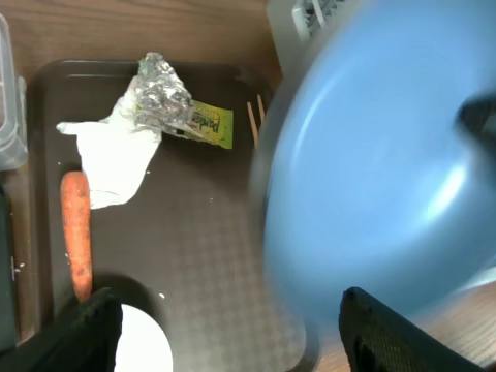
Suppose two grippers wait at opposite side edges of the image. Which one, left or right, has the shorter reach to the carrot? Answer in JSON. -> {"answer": "left"}
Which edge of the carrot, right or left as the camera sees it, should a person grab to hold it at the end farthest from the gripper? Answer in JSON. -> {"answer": "left"}
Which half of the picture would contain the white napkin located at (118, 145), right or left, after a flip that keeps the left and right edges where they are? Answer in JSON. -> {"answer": "left"}
